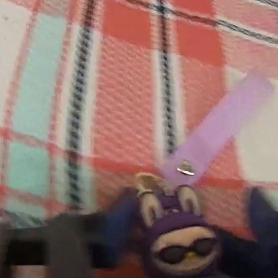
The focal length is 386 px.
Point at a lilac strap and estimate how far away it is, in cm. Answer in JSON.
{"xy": [221, 125], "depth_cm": 21.5}
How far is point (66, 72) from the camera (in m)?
0.19
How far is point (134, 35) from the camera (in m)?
0.23
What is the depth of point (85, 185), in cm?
16.3
